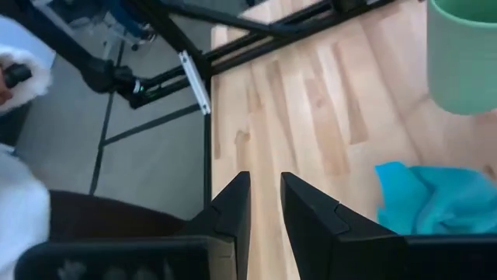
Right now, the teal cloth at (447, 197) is 29 centimetres from the gripper tips.
